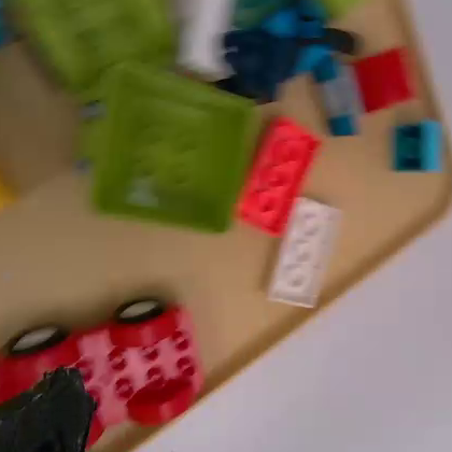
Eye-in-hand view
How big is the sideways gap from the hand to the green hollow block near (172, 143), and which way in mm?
left by 56
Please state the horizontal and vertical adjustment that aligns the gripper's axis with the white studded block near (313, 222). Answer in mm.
right by 16, down by 32
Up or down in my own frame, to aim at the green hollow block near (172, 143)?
up
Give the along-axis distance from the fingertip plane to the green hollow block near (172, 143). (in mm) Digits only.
133
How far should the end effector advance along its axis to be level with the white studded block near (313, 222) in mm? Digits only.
172
